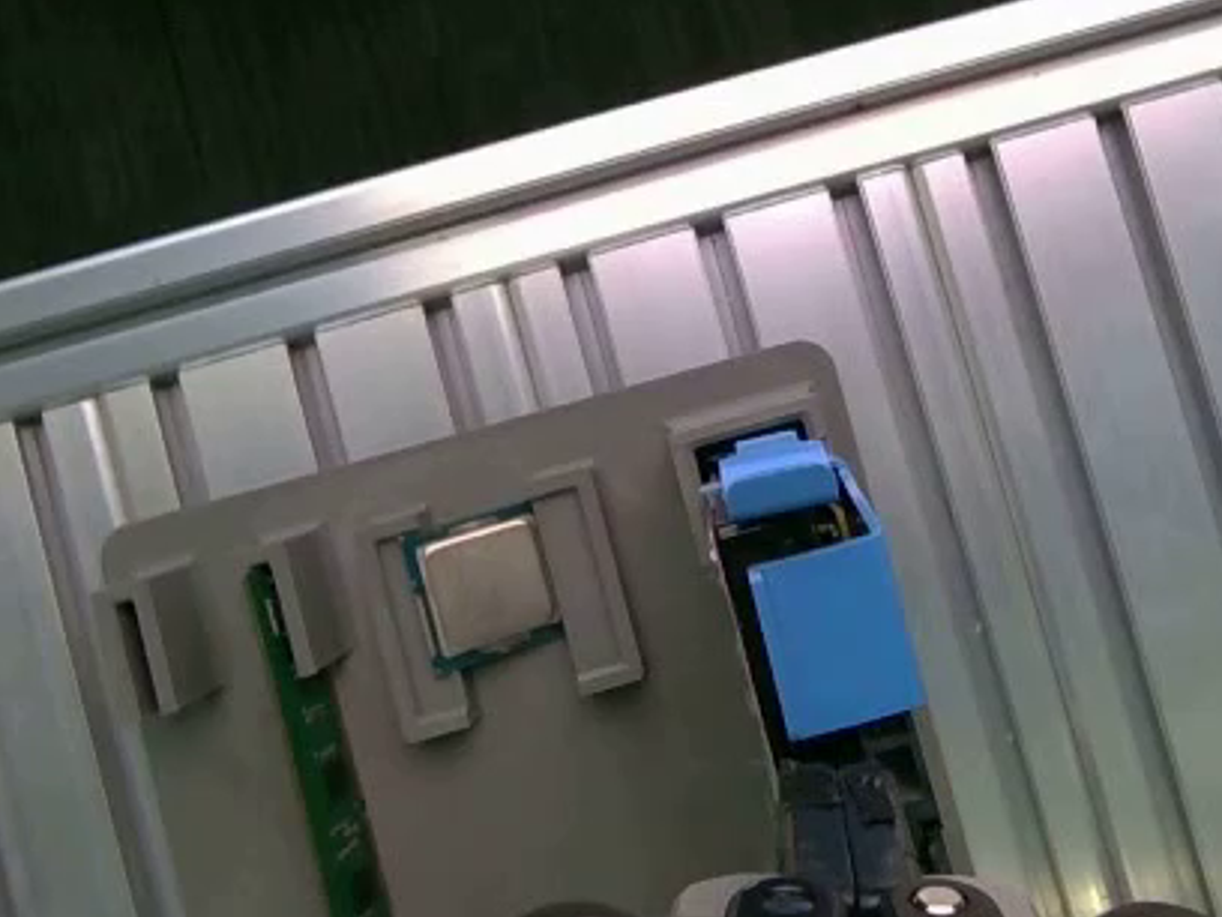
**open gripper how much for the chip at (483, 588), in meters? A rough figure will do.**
0.03m

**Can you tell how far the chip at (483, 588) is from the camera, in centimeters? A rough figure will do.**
31cm

